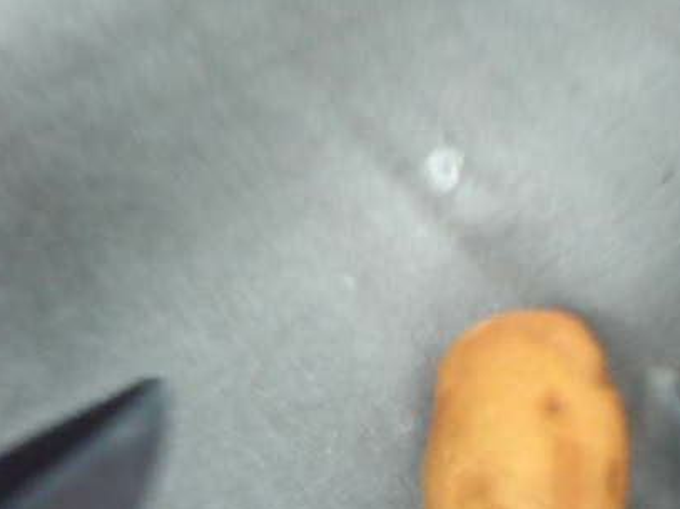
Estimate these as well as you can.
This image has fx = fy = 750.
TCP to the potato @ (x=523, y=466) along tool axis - 2.2 in
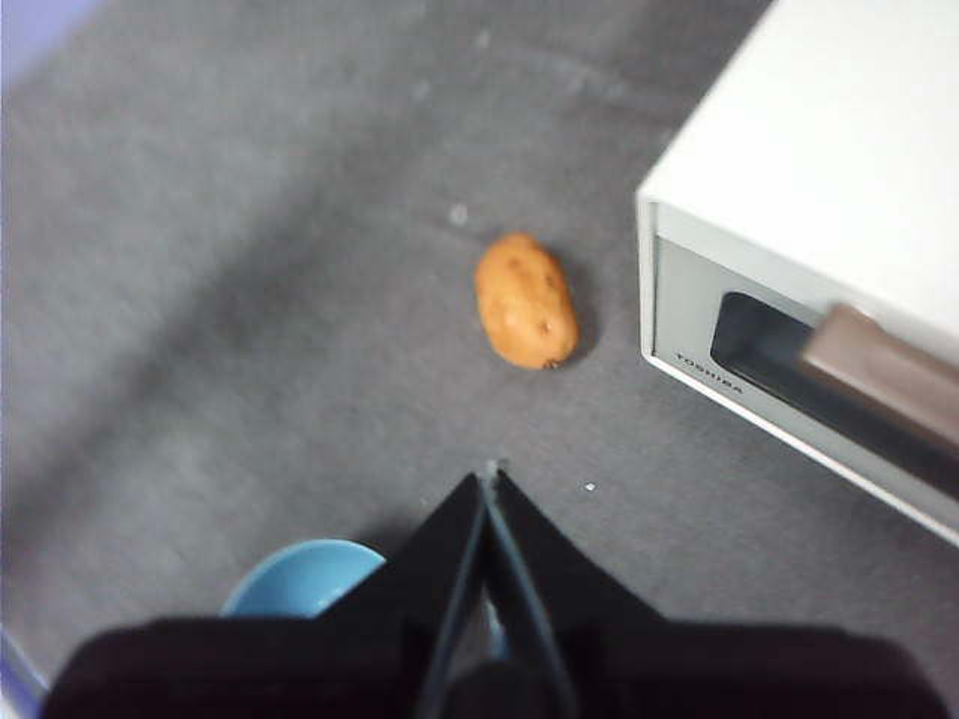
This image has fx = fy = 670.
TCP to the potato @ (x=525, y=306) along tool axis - 11.3 in
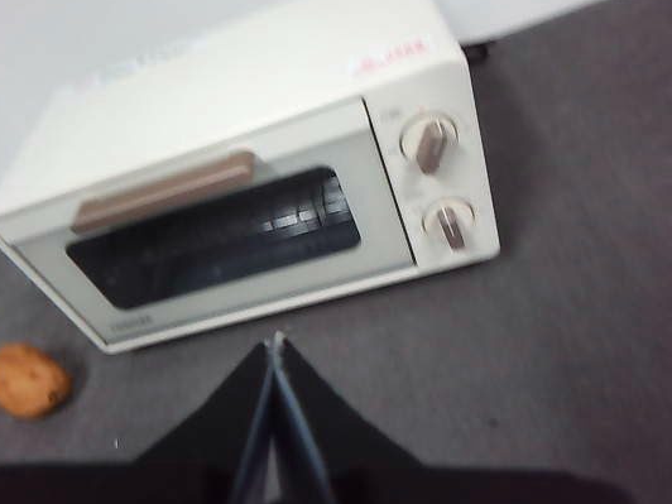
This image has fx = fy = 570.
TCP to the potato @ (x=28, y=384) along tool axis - 12.4 in
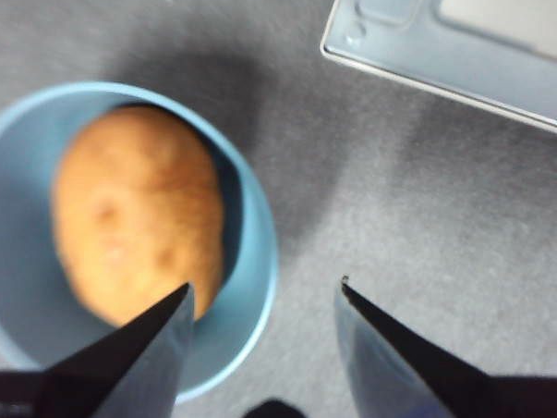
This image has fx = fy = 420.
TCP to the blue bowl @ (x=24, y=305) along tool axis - 1.2 in
